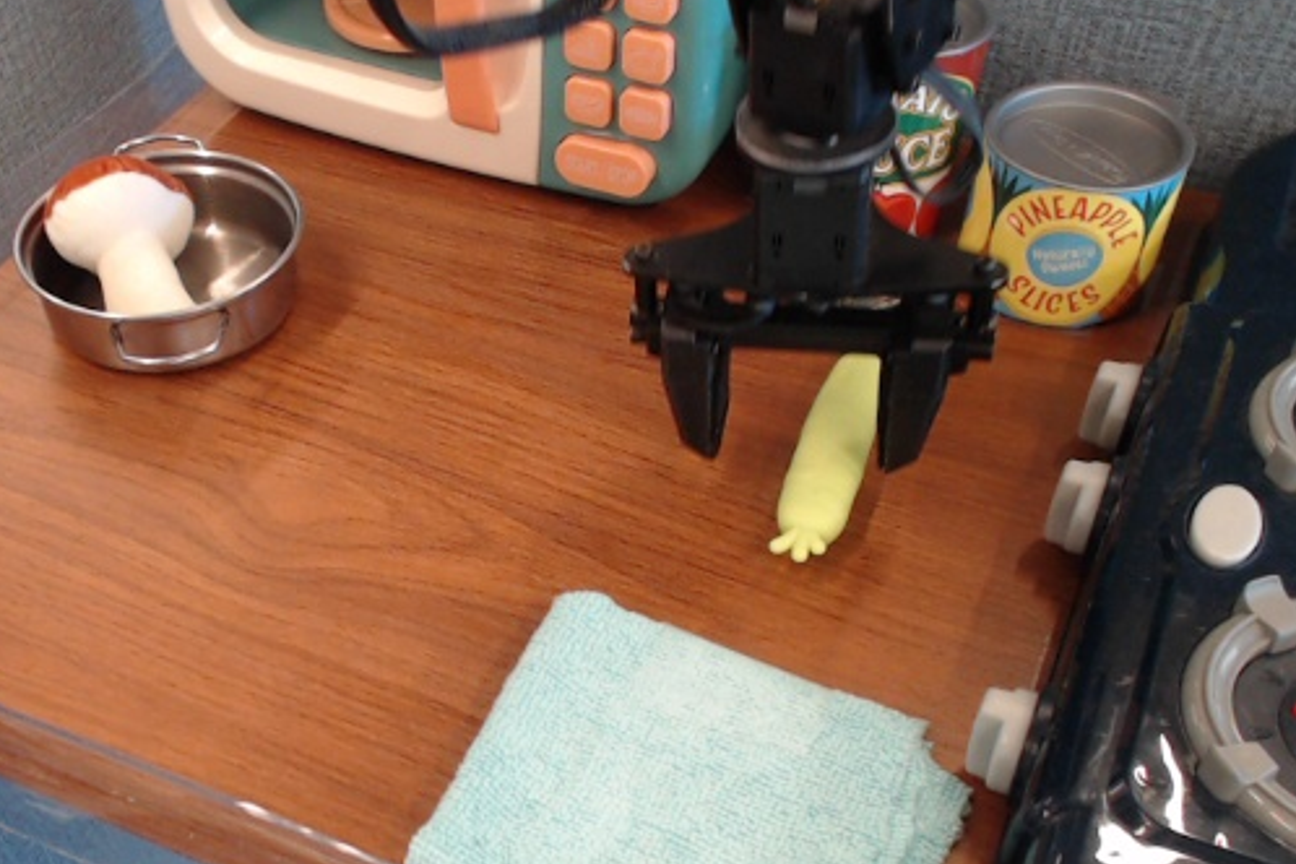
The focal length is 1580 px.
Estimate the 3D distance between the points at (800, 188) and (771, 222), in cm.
1.3
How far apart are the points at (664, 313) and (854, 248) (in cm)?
5.9
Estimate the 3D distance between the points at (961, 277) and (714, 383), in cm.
7.7
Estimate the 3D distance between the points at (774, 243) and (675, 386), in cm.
5.7
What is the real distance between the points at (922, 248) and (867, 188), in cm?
3.8
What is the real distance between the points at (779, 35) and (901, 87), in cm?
3.2
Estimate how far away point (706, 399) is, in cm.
46.2
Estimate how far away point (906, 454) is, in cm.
46.1
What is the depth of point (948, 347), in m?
0.428
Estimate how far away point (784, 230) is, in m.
0.416
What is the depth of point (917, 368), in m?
0.435
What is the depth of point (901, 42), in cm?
37.0
